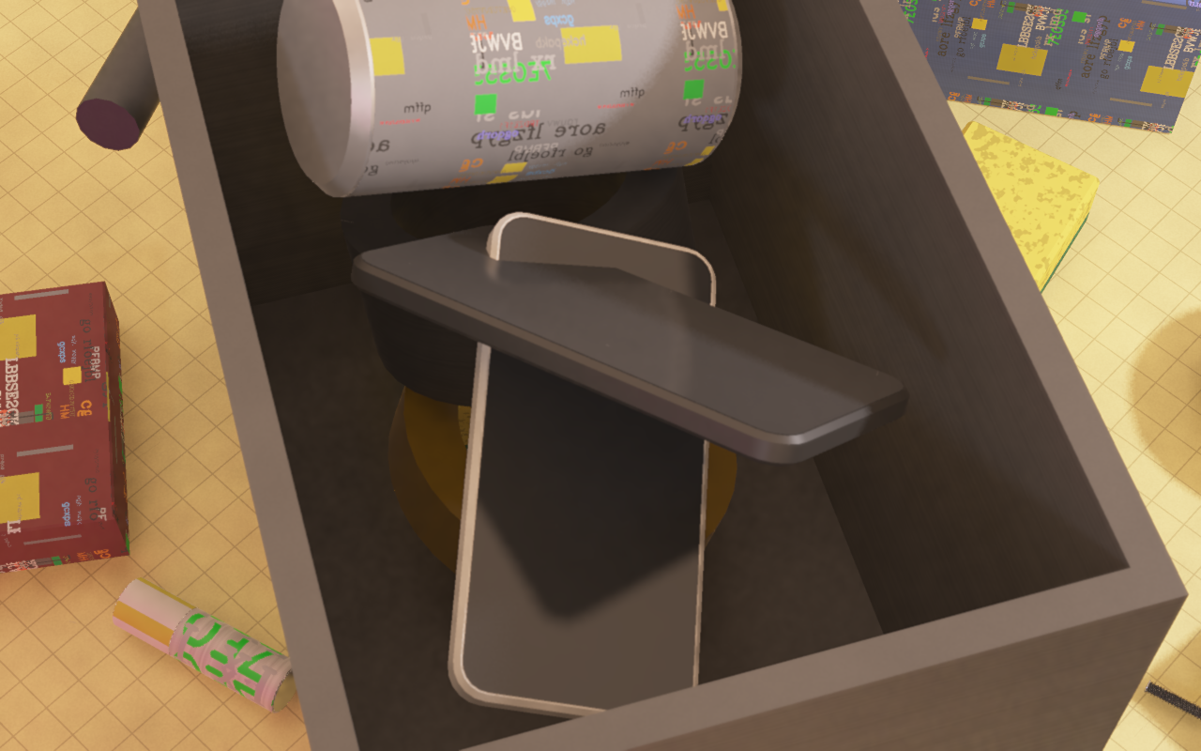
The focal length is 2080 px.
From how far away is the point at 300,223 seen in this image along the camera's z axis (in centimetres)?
74.3

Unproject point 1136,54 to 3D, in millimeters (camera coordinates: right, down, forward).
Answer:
(204, -122, 791)

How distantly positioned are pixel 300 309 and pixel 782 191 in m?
0.194

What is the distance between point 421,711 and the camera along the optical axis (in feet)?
2.265

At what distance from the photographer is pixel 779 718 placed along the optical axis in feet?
1.523

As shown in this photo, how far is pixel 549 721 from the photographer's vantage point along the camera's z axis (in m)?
0.688

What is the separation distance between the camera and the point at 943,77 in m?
0.823

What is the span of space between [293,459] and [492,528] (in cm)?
20.8

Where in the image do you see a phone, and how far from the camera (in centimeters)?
(641, 346), 53.2 centimeters

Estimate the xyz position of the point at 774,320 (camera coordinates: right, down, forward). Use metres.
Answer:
(0.063, -0.020, 0.749)

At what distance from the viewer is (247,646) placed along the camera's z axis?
0.686m

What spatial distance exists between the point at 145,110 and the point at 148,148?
141mm

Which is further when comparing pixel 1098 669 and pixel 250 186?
pixel 250 186

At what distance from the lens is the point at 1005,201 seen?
775mm

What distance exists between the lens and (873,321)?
24.78 inches

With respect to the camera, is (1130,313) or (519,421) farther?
(1130,313)

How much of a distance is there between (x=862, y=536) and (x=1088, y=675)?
205 mm

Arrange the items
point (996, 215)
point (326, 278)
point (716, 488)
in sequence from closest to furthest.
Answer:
point (996, 215), point (716, 488), point (326, 278)
